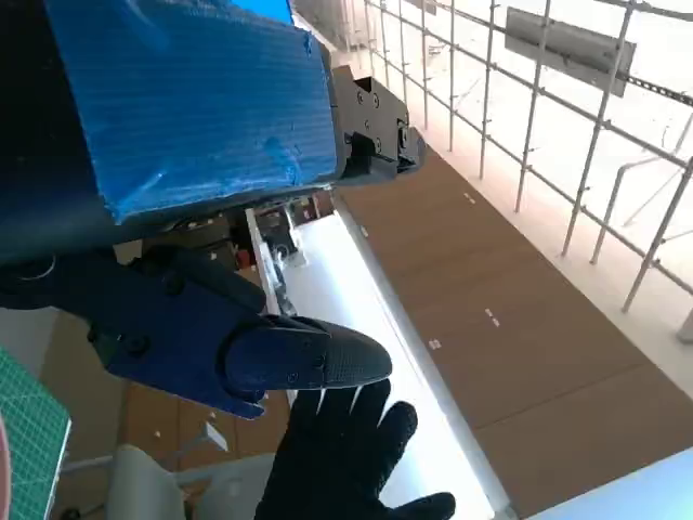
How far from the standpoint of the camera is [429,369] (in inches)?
83.21

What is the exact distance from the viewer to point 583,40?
2.561 metres

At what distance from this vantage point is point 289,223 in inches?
136.81

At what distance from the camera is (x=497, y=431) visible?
68.79 inches

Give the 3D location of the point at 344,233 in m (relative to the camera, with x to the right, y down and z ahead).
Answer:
(-0.002, -0.237, 3.465)

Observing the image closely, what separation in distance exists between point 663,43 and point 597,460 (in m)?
2.143

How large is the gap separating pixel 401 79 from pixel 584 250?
2.837 m

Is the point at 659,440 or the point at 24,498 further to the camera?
the point at 659,440

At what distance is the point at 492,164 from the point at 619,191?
107.9 centimetres

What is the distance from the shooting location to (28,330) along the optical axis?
1533mm

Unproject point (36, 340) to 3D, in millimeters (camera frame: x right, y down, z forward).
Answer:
(-1150, 291, 1565)

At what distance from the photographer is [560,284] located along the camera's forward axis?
224.2cm

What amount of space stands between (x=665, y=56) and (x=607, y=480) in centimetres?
214.6

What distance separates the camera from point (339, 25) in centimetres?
492.6

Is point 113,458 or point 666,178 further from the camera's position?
point 666,178

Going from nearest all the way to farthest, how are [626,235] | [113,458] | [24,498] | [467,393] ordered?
[24,498]
[113,458]
[467,393]
[626,235]

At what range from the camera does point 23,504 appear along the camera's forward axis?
0.403 metres

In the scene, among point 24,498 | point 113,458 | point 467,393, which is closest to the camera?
point 24,498

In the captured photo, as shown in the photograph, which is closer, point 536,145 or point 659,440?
point 659,440

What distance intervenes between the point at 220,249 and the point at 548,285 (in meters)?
2.089

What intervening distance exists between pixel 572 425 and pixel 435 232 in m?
1.371

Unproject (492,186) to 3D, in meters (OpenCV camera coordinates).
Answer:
(1.166, -0.601, 3.363)

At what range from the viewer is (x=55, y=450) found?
0.469 meters
